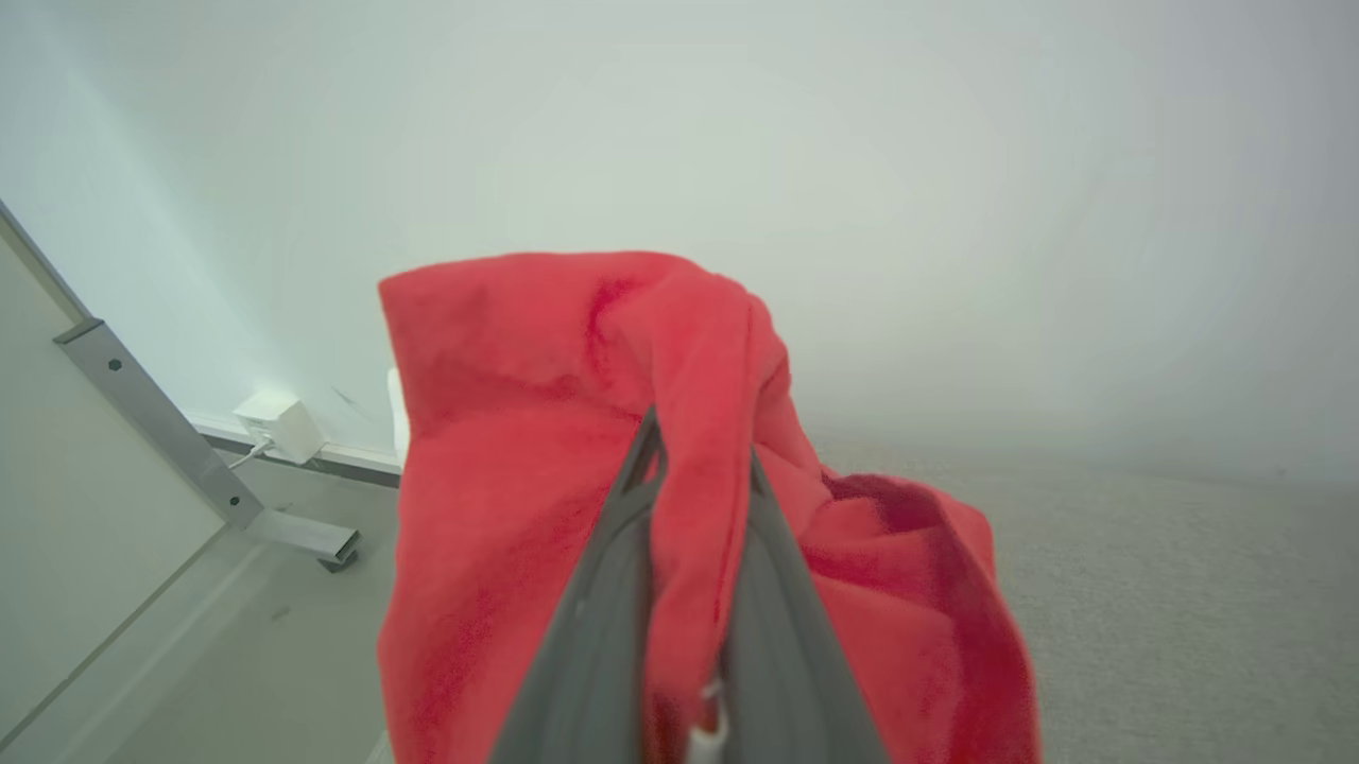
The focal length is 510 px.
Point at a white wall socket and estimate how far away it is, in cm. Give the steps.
Pixel: (276, 417)
Edge pixels: (257, 393), (305, 461)
Size in the image = sqrt((305 - 257)**2 + (461 - 393)**2) = 83 px
Real size ~ 11.2 cm
Distance from the camera = focal length * real size / size in the image = 510 * 11.2 / 83 = 68.8 cm
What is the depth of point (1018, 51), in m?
0.29
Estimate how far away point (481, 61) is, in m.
0.37
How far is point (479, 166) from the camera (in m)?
0.42
